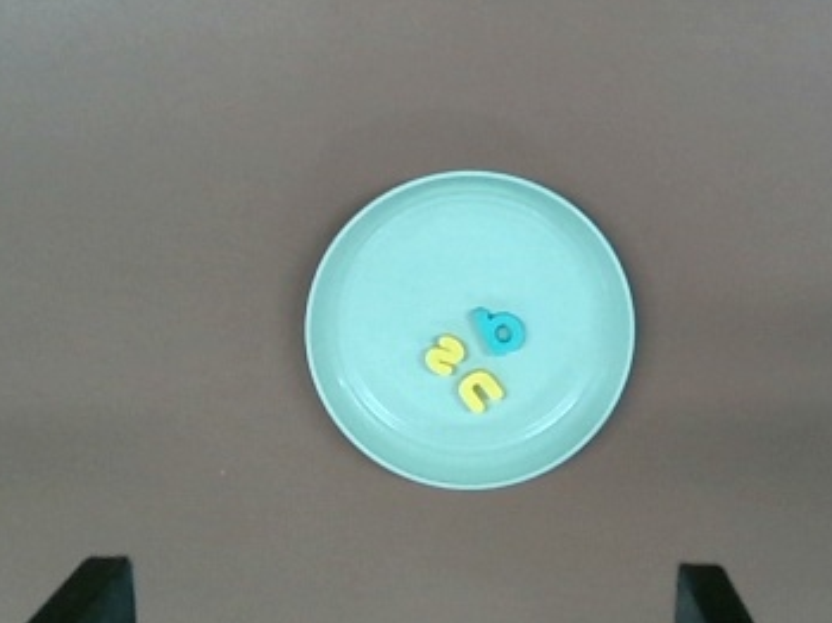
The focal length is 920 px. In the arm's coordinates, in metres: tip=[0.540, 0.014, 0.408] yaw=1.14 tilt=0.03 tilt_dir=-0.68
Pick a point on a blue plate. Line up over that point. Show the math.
Blue plate: pixel (471, 322)
Going straight down, the gripper lands at: (454, 252)
Error right in the picture ≈ 0.010 m
Error up in the picture ≈ -0.044 m
Picture right, in the arm's axes = (cos(yaw), sin(yaw)) = (cos(1.14), sin(1.14)) = (0.418, 0.909)
Picture up, in the arm's axes = (-sin(yaw), cos(yaw)) = (-0.909, 0.418)
Move = error right × picture right + error up × picture up = 0.010 × (0.418, 0.909) + (-0.044) × (-0.909, 0.418) = (0.044, -0.009) m
Target = tip + move = (0.540, 0.014) + (0.044, -0.009) = (0.584, 0.005) m
Distance to move = √(0.044² + (-0.009)²) = 0.045 m
Lined up already (within 0.02 m)? 0.045 ≥ 0.02, so no
